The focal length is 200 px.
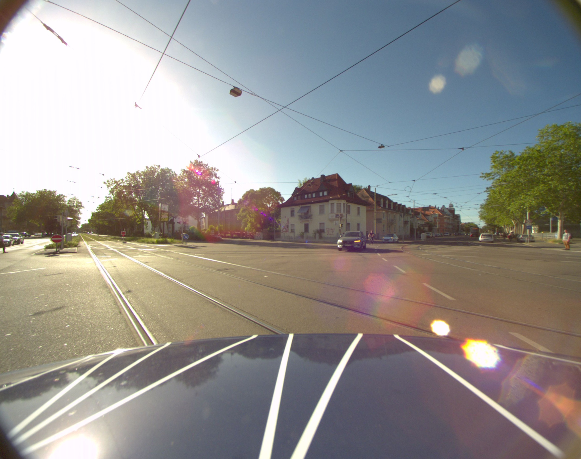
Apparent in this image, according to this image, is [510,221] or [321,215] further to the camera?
[510,221]

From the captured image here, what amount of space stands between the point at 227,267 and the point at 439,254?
1541 centimetres

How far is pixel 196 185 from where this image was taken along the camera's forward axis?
40389 mm

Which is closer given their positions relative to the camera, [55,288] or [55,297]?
[55,297]

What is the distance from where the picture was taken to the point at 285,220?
44.5 metres

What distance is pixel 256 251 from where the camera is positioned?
17.3 metres

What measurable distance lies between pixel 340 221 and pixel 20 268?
31.7 m

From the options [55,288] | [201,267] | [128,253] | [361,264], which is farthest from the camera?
[128,253]

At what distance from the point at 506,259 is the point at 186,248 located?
25353 millimetres

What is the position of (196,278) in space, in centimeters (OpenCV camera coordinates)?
(-344, 169, 737)

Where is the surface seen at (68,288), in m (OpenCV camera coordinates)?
(-6.67, 1.69, 6.10)

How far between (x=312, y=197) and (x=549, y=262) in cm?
3219

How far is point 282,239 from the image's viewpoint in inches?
1674

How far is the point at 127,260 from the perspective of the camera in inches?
484

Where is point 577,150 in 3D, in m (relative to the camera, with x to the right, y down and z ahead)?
(39.46, -11.20, 28.13)

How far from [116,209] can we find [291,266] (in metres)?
75.5

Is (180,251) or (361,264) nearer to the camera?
(361,264)

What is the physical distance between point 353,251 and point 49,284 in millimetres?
17742

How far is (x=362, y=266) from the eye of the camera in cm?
968

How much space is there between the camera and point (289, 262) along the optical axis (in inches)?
425

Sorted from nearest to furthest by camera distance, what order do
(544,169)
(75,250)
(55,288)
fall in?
(55,288), (75,250), (544,169)

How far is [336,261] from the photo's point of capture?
37.7 feet

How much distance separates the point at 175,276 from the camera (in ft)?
25.5
